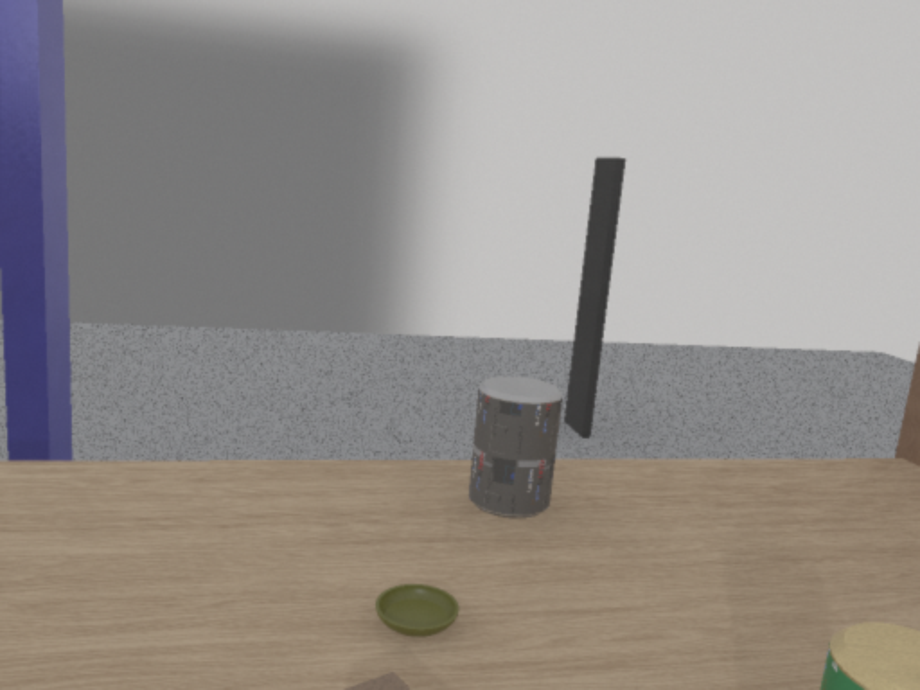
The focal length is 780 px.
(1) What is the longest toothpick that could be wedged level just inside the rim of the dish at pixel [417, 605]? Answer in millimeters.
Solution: approximately 50mm
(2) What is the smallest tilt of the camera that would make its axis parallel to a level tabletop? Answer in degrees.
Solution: approximately 12 degrees
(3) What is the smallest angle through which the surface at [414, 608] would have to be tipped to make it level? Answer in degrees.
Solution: approximately 1 degree
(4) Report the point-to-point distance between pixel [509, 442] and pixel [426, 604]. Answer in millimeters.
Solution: approximately 175mm
